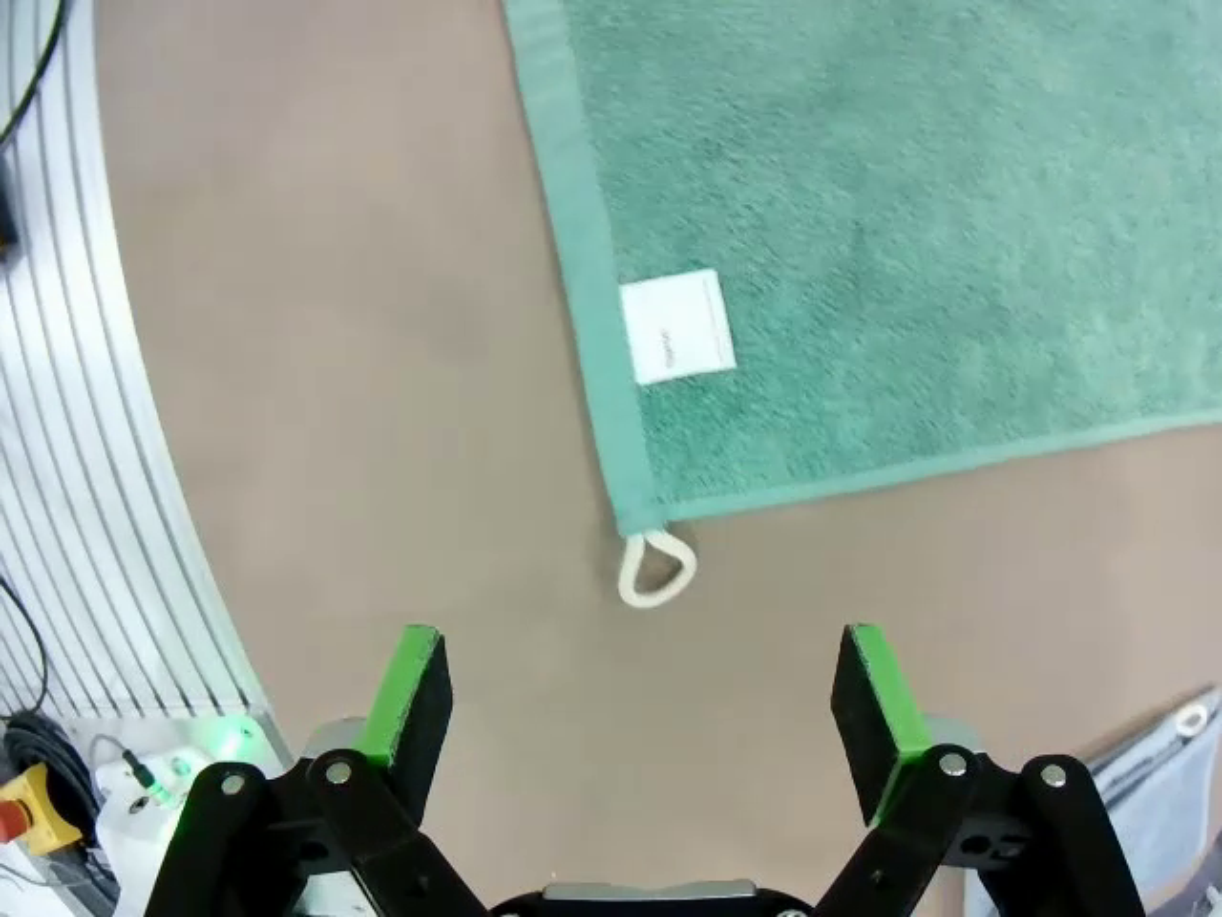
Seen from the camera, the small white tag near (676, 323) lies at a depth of 22.0 centimetres.
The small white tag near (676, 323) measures 3.2 centimetres across.
